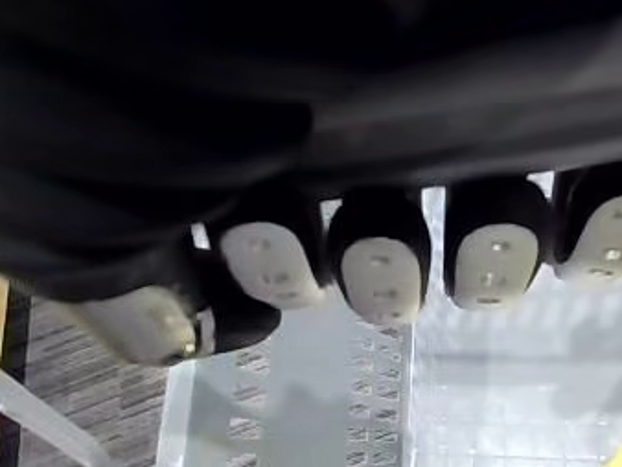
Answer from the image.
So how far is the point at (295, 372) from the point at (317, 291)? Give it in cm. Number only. 16.1
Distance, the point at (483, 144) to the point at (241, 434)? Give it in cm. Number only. 17.7
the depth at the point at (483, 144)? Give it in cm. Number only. 6.8
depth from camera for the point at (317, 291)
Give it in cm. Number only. 9.1
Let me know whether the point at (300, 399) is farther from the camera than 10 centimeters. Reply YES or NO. YES.
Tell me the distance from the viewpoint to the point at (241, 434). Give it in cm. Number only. 21.3
